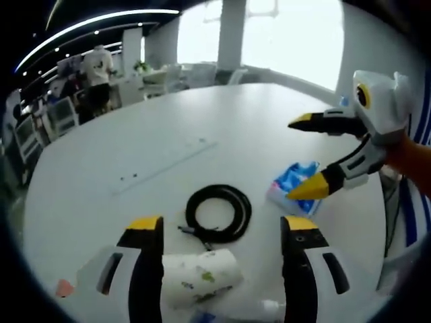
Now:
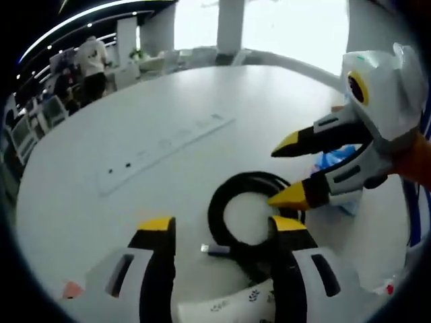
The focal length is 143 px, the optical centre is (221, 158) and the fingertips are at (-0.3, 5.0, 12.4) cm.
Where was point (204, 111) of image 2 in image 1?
[204, 129]
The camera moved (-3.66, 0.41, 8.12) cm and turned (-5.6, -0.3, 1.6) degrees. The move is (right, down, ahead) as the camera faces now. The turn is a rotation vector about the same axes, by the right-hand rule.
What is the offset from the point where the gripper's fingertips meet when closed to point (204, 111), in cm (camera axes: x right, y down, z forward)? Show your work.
Same point in image 1: (204, 129)
Lens distortion: small
Corrected for the turn = (204, 129) rotated by (5.6, 0.3, -1.6) degrees = (203, 115)
Disparity in y = 115 - 111 = 4 px, too small to triangulate
Depth by eye ≈ 32.0 cm
Right of the camera ≈ -3.9 cm
Down from the camera ≈ -10.9 cm
Offset = (right, down, depth) - fingertips = (-3.9, -10.9, 32.0) - (-0.3, 5.0, 12.4) = (-3.6, -15.9, 19.6) cm
Is that point where the fingertips would close? no
